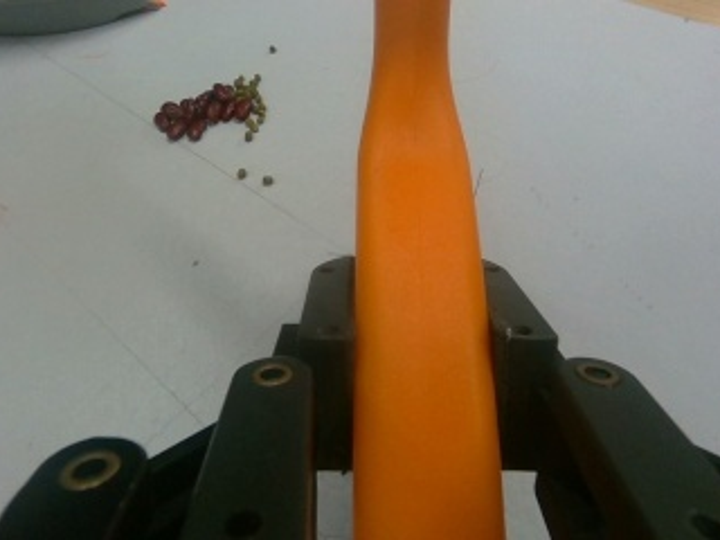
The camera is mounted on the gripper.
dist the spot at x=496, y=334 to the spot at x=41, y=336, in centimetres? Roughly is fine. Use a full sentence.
The straight-line distance between the spot at x=496, y=334 and the spot at x=41, y=336 is 19cm.
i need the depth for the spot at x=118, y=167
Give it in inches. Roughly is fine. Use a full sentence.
The spot at x=118, y=167 sits 10in from the camera.
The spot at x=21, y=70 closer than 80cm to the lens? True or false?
true
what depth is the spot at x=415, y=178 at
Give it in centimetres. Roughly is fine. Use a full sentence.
In camera coordinates, the spot at x=415, y=178 has a depth of 10cm.
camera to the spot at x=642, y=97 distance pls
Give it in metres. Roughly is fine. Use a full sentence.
Looking through the camera, the spot at x=642, y=97 is about 0.28m away.
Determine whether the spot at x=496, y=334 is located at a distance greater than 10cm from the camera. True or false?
false
